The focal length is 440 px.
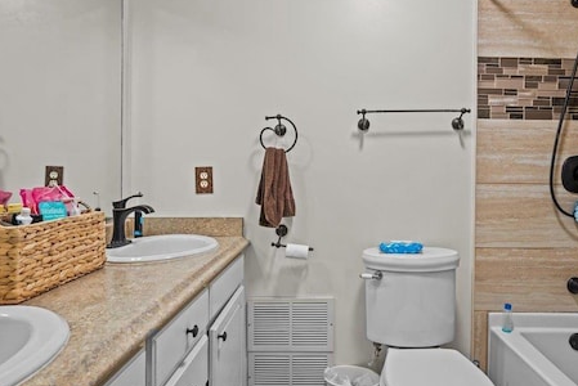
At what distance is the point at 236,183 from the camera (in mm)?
2172

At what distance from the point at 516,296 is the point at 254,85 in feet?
5.30

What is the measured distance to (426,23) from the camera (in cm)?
204

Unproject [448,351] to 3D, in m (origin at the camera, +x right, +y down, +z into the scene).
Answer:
(0.65, 0.64, 1.80)

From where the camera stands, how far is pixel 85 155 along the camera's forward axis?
1.86 m

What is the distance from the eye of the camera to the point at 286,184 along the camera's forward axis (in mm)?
2032

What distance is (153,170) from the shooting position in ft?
7.23

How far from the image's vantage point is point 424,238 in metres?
2.11

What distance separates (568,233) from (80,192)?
2.18 metres

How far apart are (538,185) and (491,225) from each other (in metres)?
0.30

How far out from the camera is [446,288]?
191cm

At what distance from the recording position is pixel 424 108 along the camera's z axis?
2.07 m

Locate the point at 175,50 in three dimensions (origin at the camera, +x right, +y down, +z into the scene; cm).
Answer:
(-54, -69, 216)

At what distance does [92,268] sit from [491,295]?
1721 mm

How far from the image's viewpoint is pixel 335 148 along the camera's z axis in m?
2.12

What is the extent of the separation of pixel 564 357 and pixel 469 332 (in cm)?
44

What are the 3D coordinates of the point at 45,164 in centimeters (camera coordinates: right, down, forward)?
(-82, -10, 158)

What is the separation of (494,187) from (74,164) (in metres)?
1.84
